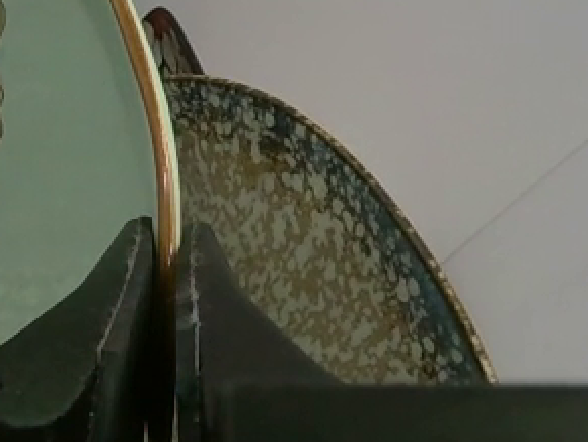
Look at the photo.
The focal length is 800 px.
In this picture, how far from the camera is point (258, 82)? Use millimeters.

414 millimeters

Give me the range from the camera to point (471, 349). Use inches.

6.7 inches

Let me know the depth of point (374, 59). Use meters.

0.433 meters

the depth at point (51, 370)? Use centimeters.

7.8 centimeters

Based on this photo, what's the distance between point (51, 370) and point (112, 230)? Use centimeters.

9.3 centimeters

